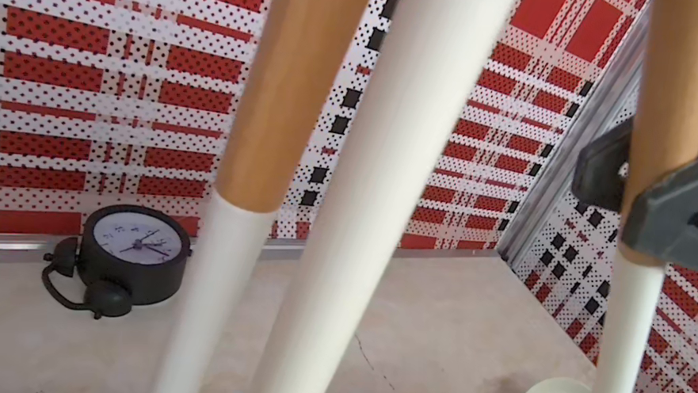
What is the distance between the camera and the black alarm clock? 18.5 inches
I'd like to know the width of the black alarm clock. 4.5 inches
